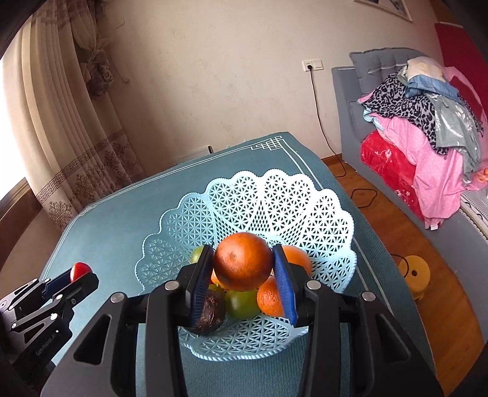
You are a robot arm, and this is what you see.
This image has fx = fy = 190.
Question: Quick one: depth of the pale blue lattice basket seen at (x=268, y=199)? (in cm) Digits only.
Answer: 24.2

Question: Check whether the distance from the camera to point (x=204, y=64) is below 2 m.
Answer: Yes

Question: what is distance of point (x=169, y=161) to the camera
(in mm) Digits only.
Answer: 1442

